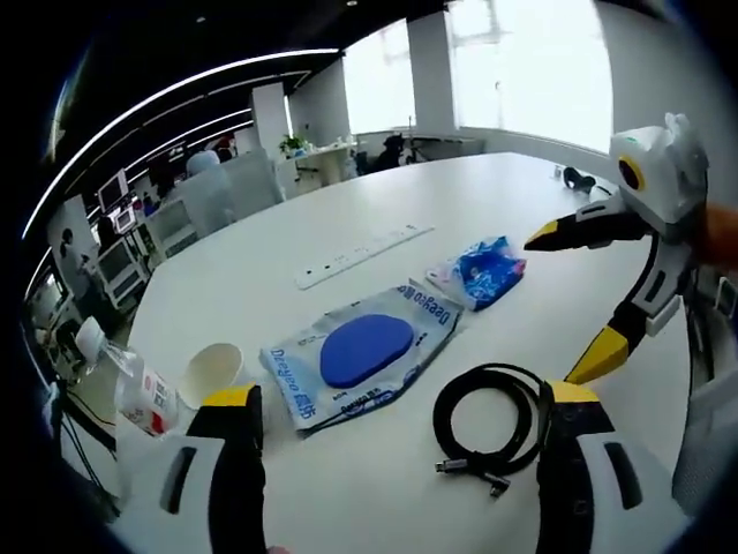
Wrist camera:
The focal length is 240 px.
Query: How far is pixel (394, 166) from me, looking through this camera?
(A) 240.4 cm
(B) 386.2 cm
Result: (A) 240.4 cm
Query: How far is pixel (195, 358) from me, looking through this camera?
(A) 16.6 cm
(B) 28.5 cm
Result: (A) 16.6 cm
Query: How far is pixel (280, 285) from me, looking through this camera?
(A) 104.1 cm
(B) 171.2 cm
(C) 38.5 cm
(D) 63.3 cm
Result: (C) 38.5 cm
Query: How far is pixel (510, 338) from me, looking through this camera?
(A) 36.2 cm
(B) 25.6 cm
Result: (B) 25.6 cm
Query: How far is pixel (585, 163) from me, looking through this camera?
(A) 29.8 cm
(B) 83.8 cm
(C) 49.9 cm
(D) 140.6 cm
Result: (D) 140.6 cm
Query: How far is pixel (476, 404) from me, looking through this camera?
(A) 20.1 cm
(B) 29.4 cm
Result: (A) 20.1 cm
